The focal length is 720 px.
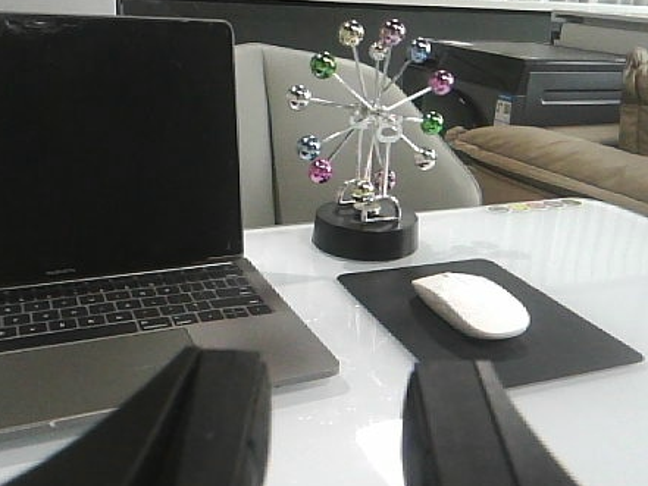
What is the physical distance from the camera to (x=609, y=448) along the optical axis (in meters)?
0.421

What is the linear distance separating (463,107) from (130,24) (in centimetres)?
153.2

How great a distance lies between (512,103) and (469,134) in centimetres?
19.2

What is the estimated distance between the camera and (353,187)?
0.705 metres

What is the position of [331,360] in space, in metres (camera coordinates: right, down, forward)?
(0.005, 0.079, 0.482)

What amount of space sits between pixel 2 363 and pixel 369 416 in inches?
9.11

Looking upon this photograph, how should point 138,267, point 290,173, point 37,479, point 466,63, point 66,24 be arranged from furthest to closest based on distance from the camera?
1. point 466,63
2. point 290,173
3. point 138,267
4. point 66,24
5. point 37,479

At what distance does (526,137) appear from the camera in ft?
5.213

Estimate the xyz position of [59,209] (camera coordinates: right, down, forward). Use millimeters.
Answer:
(-210, -27, 581)

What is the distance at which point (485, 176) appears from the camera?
1.649 m

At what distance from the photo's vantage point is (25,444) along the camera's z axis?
0.399 m

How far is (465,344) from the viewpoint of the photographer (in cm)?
52.7

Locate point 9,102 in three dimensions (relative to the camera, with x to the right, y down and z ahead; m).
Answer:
(-0.236, -0.106, 0.551)

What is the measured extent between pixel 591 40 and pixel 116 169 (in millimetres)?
2004

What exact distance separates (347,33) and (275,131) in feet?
1.051

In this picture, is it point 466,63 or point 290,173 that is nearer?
point 290,173

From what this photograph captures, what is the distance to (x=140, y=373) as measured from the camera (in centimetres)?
45.7

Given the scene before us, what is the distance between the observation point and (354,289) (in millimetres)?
615

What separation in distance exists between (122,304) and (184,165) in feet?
0.442

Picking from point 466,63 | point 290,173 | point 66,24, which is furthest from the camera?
point 466,63

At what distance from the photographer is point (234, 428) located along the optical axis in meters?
0.095

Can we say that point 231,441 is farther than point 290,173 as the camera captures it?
No

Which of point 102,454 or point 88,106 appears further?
point 88,106
